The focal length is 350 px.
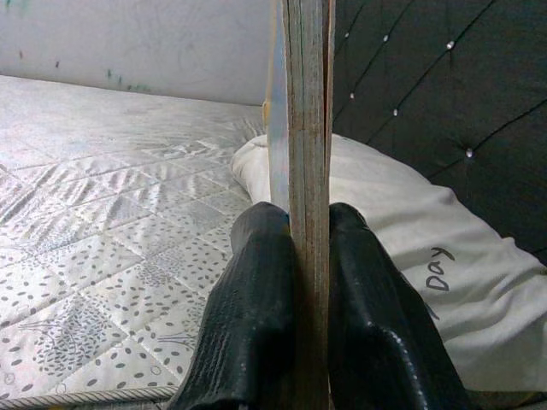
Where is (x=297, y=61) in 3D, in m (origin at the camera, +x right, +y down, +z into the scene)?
(0.005, -0.029, 0.072)

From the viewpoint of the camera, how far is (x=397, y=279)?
0.063 metres

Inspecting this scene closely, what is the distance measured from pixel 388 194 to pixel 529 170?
32.2 centimetres

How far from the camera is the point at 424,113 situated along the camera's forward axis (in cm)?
85.4

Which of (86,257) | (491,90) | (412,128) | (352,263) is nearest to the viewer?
(352,263)

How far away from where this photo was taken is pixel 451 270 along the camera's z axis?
37.5cm

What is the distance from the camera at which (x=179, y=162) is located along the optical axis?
0.876 meters

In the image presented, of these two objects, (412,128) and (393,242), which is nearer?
(393,242)

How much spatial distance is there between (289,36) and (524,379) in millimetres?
473

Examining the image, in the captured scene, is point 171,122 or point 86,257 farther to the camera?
point 171,122

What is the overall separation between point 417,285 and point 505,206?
405 millimetres

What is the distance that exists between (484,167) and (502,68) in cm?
18.9

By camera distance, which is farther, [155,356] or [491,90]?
[491,90]

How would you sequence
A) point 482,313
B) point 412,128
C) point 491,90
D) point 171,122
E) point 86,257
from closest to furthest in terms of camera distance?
point 482,313, point 86,257, point 491,90, point 412,128, point 171,122

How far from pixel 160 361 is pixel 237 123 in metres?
1.024

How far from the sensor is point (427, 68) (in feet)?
2.776

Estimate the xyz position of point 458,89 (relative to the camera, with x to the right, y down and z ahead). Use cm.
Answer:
(40.6, -24.6, 75.5)

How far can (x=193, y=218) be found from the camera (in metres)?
0.650

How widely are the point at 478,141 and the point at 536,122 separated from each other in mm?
116

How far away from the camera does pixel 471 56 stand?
28.50 inches

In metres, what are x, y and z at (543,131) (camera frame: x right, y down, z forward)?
(0.452, -0.117, 0.578)

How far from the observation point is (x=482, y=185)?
68.9cm

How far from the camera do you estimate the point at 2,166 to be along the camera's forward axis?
0.708 m
